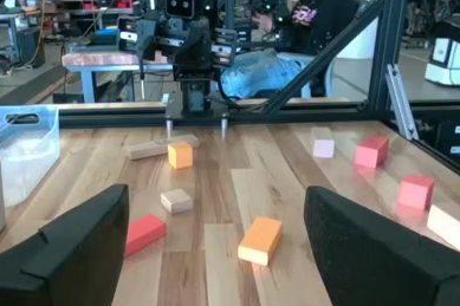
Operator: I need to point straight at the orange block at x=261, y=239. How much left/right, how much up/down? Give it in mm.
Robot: 61 mm to the right and 168 mm down
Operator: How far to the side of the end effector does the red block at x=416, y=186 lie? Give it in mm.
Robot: 253 mm to the right
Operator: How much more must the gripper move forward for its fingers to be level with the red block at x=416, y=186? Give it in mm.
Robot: 302 mm
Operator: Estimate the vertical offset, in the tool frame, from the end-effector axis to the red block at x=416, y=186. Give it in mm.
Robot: 148 mm down
